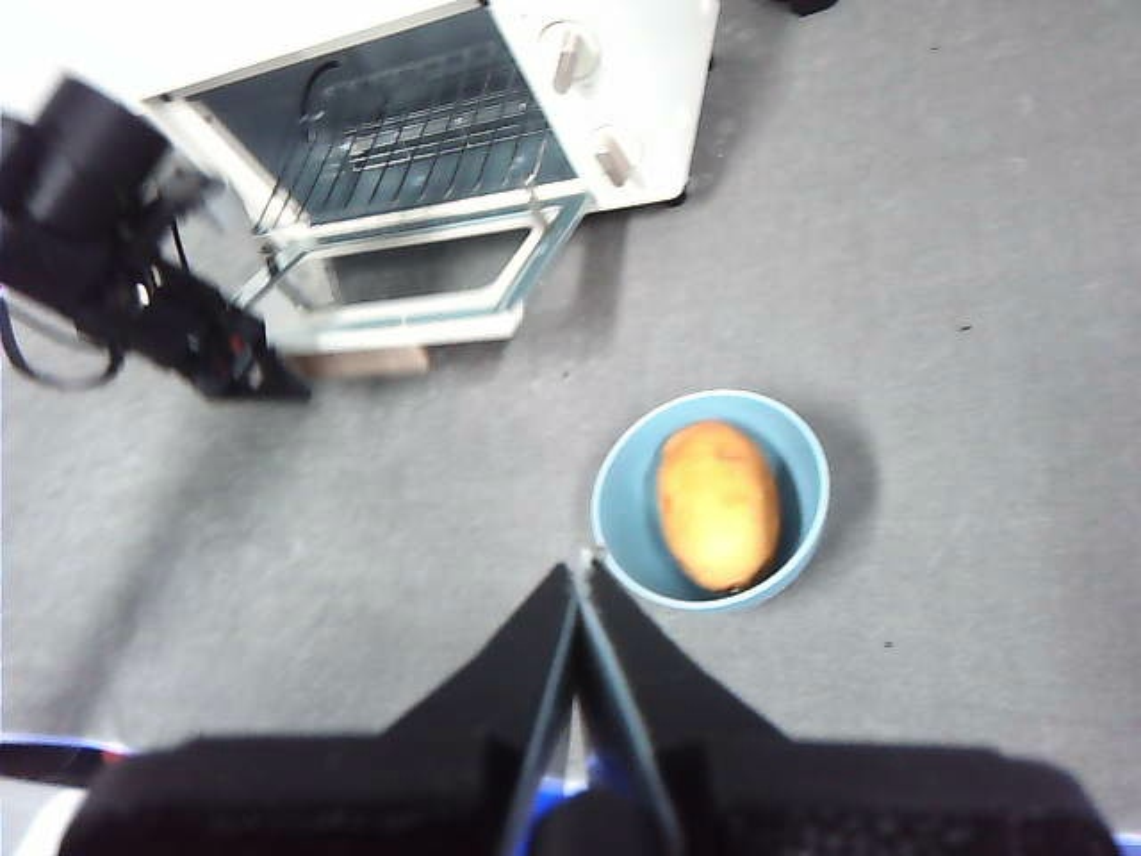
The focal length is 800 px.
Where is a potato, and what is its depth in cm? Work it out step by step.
Pixel: (719, 502)
Edge pixels: (656, 505), (779, 505)
Span in pixels = 779 − 656 = 123 px
Actual span ≈ 6.1 cm
Depth = focal length × actual span / span in pixels = 800 × 6.1 / 123 = 39.7 cm
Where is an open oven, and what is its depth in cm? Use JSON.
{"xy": [624, 70], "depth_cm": 47.6}
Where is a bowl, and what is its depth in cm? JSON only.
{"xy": [624, 516], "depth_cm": 43.7}
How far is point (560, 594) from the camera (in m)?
0.115
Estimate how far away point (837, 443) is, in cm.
44.9
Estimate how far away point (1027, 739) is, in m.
0.347
